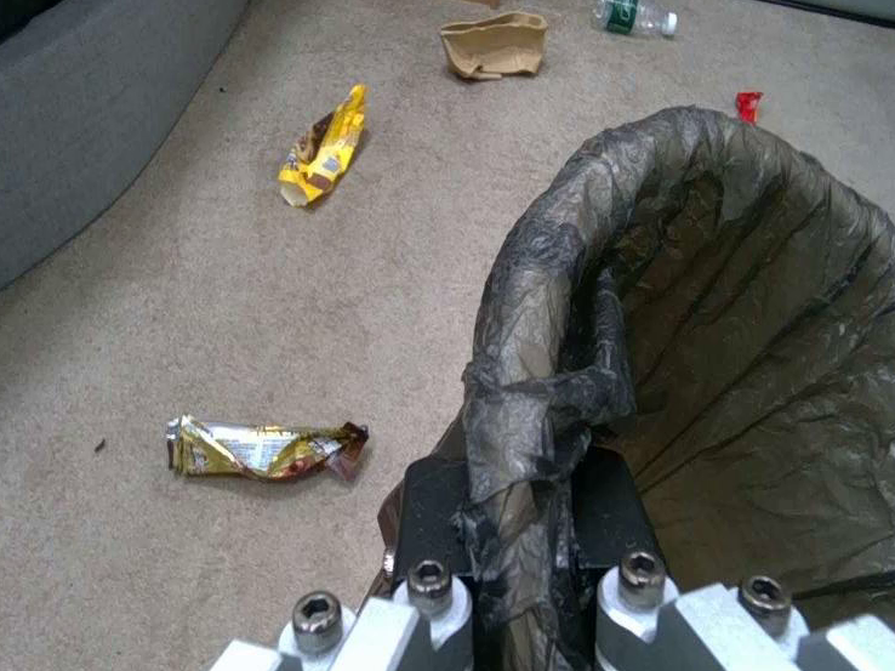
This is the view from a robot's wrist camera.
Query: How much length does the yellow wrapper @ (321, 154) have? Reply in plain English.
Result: Roughly 7.1 inches at its longest.
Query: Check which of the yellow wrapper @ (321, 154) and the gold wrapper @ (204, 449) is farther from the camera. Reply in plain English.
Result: The yellow wrapper.
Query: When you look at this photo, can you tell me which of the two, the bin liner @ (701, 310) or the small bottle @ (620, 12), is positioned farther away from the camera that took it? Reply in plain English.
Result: The small bottle is further away.
